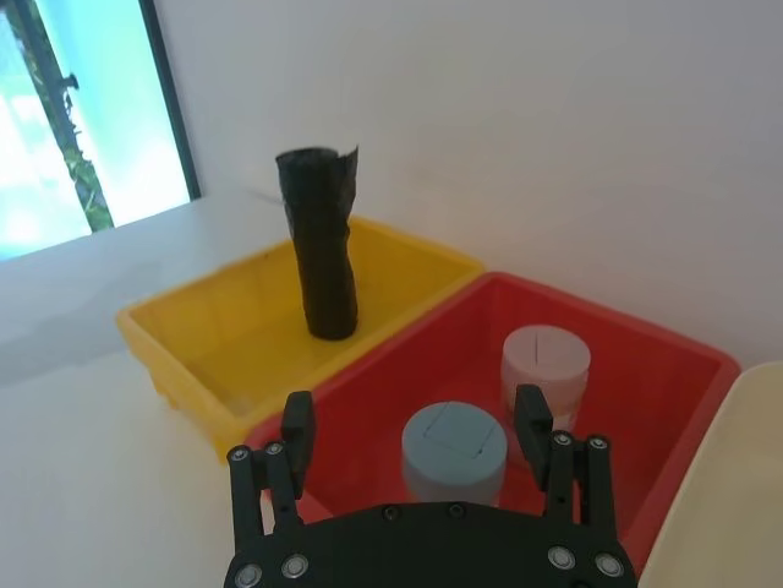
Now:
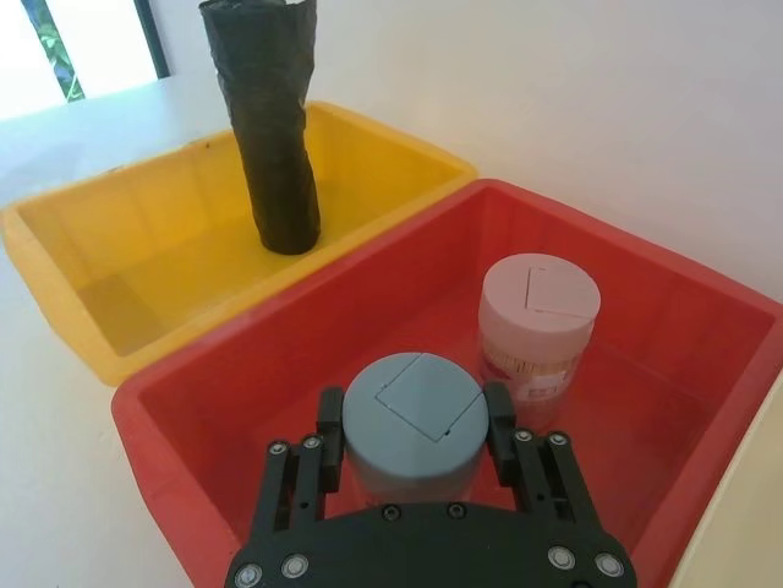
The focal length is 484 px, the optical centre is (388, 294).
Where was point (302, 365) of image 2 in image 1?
[368, 423]
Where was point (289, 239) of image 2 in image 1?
[335, 328]
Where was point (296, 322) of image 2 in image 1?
[365, 388]
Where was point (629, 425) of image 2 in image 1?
[625, 454]
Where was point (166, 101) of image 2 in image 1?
[208, 217]
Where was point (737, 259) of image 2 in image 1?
[690, 322]
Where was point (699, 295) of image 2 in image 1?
[660, 349]
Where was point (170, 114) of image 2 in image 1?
[213, 229]
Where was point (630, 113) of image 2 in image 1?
[595, 219]
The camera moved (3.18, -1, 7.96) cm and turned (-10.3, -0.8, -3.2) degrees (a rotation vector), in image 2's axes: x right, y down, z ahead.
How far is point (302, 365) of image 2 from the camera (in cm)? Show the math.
Same point in image 1: (368, 423)
Lens distortion: small
Corrected for the turn = (368, 423) rotated by (10.3, 0.8, 3.2) degrees = (371, 332)
Shift in x = 371 - 302 = 69 px
Pixels from centre = 371 - 388 = -17 px
Depth = (focal length * move right - pixels from centre * move ahead) / shift = (484 * 3.18 - (-17) * 7.96) / 69 = (1539.12 - (-135.32)) / 69 = 1674.44 / 69 = 24.3 cm
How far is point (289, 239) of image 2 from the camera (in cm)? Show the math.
Same point in image 1: (335, 328)
Lens distortion: small
Corrected for the turn = (335, 328) rotated by (10.3, 0.8, 3.2) degrees = (342, 238)
Shift in x = 342 - 289 = 53 px
Pixels from centre = 342 - 388 = -46 px
Depth = (focal length * move right - pixels from centre * move ahead) / shift = (484 * 3.18 - (-46) * 7.96) / 53 = (1539.12 - (-366.16)) / 53 = 1905.28 / 53 = 35.9 cm
